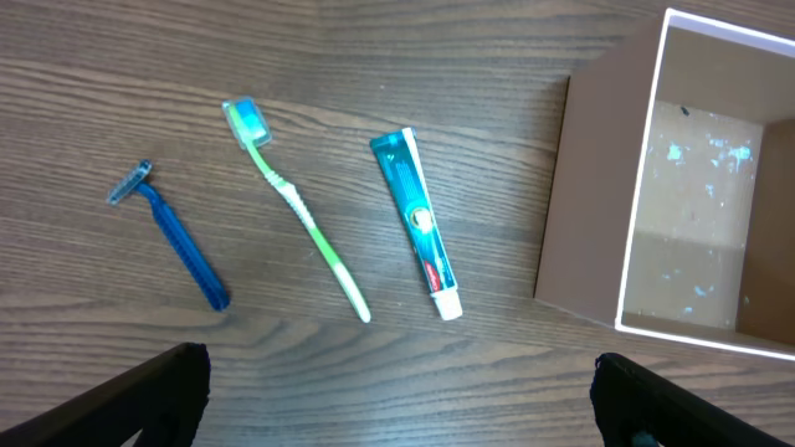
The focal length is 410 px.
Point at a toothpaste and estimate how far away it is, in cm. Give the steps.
Pixel: (393, 147)
Opposite edges: (390, 133), (451, 318)
Span in the image = sqrt((451 - 390)^2 + (318 - 133)^2) = 195 px
Physical span ≈ 14.5 cm
Depth = focal length * physical span / span in the image = 410 * 14.5 / 195 = 30.5 cm
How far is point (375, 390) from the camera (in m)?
0.305
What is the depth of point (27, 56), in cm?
28.1
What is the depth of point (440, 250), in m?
0.293
